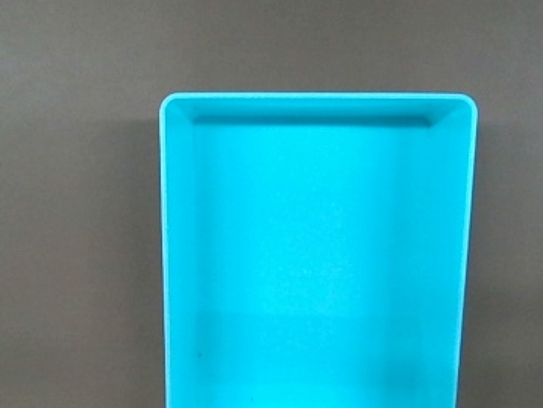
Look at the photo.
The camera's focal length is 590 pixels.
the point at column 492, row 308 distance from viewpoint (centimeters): 56.6
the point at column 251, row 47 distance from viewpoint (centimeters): 55.0
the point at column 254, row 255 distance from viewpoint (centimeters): 56.4
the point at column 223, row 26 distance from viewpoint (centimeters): 54.9
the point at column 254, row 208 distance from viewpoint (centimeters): 56.0
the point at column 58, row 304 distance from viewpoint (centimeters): 57.5
